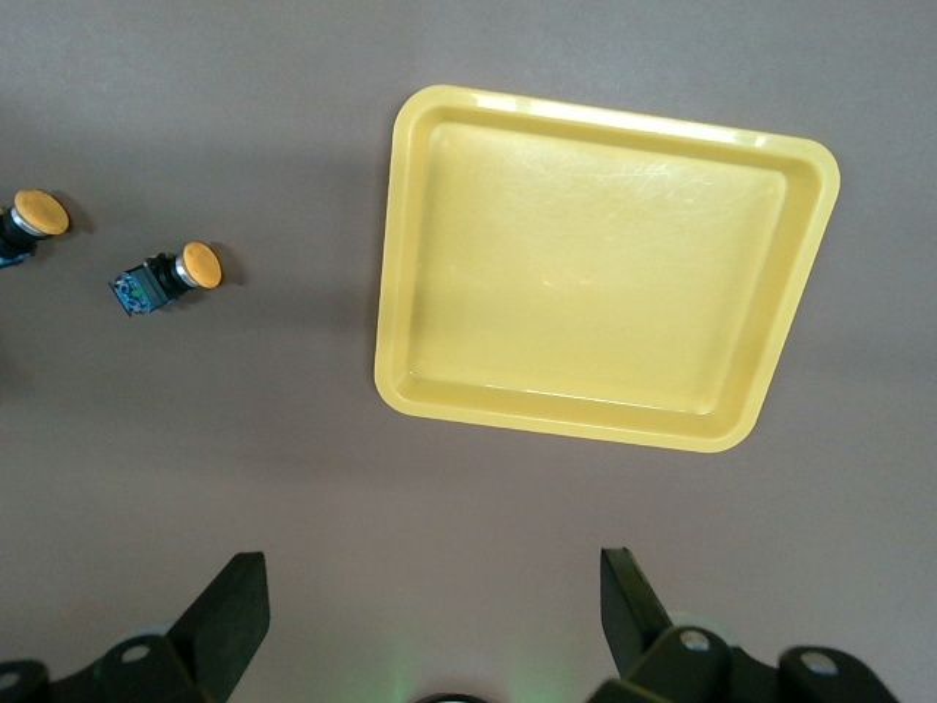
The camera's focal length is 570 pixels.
To line up with the yellow button near (199, 262), the gripper must shift left.
Centering the tool tip on the yellow tray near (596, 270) calls for a sideways translation of 11.7 centimeters to the right.
The approach-axis offset between the TCP and the yellow button near (199, 262) is 30.1 centimeters.
